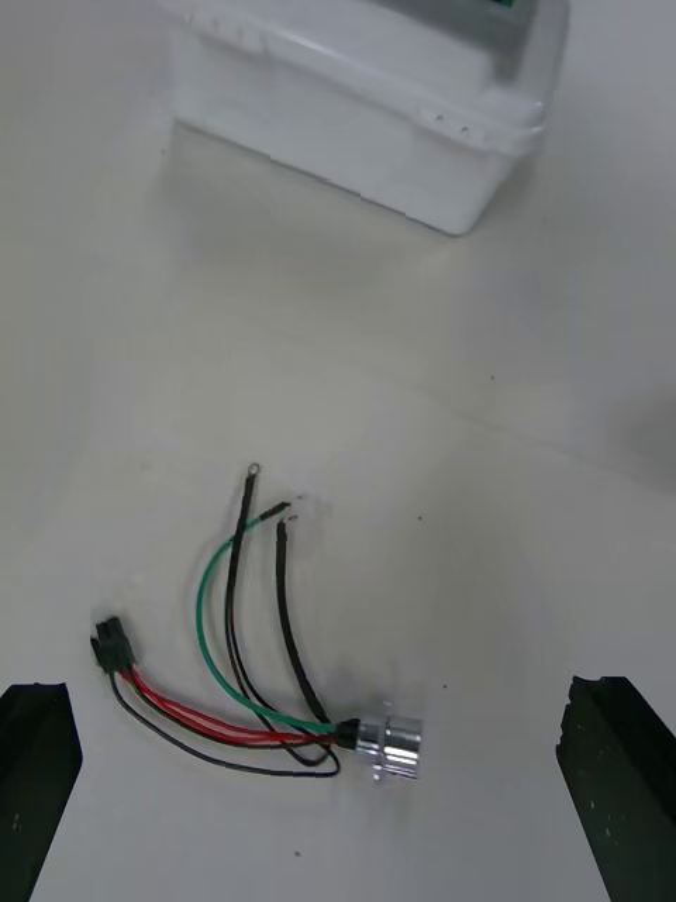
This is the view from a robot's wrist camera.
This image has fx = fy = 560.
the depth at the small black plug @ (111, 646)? 26.6 cm or so.
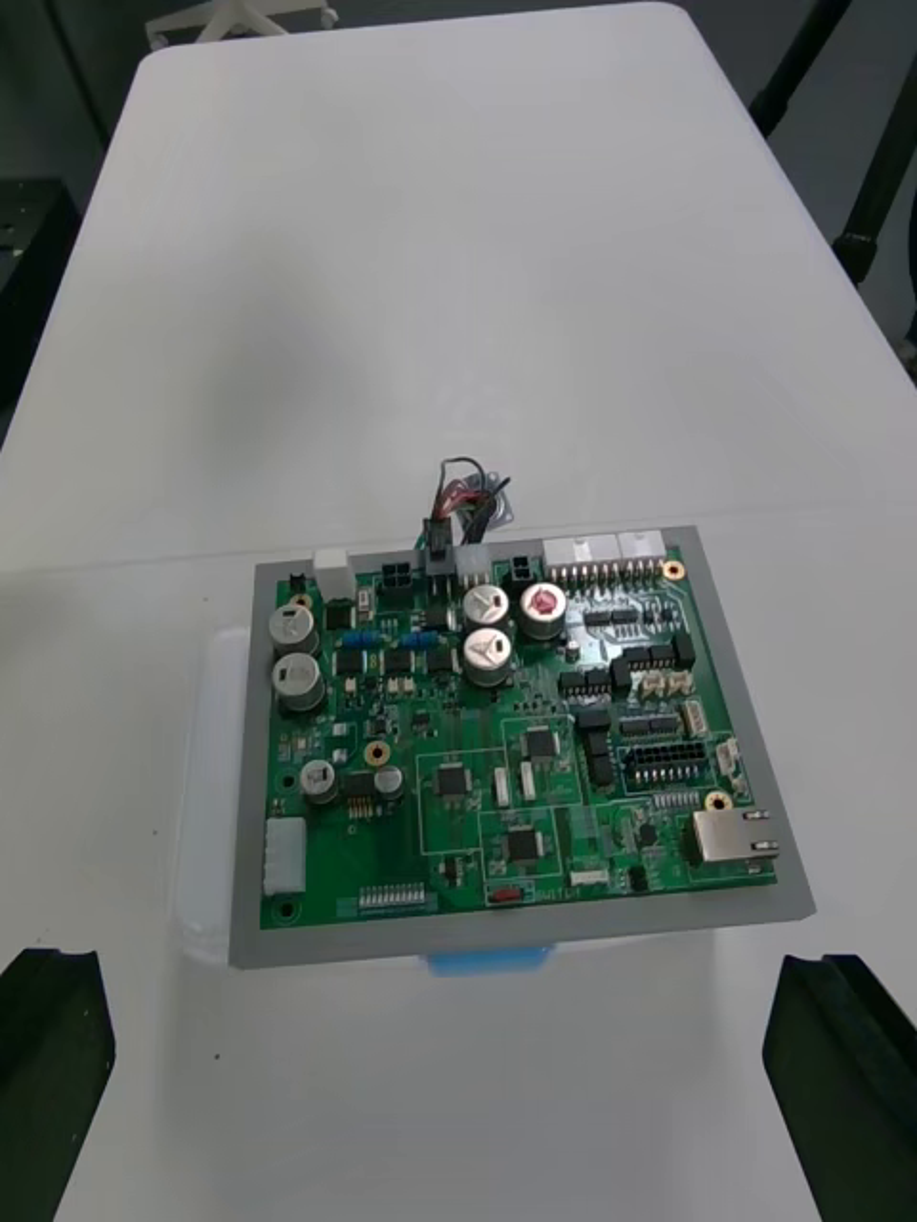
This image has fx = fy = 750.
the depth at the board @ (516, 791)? 26.8 cm or so.
